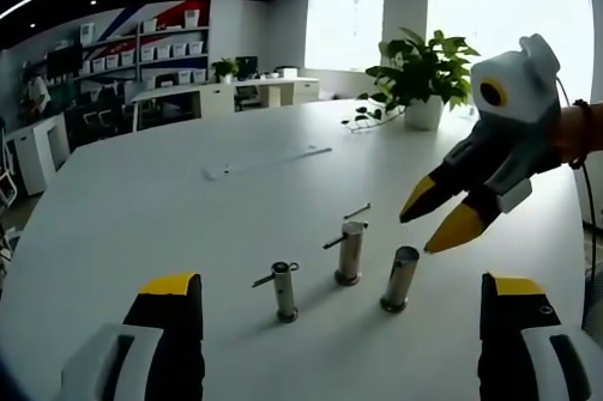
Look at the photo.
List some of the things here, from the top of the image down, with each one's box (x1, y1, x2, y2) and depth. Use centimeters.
- white storage bin: [185, 10, 200, 29], 377.4 cm
- green potted plant: [352, 29, 480, 130], 75.7 cm
- white storage bin: [189, 41, 204, 55], 407.5 cm
- white storage bin: [140, 45, 155, 62], 336.0 cm
- green potted plant: [212, 59, 239, 84], 292.0 cm
- metal cylinder: [334, 221, 367, 286], 22.7 cm
- metal cylinder: [380, 245, 420, 312], 19.4 cm
- metal cylinder: [271, 262, 299, 323], 18.1 cm

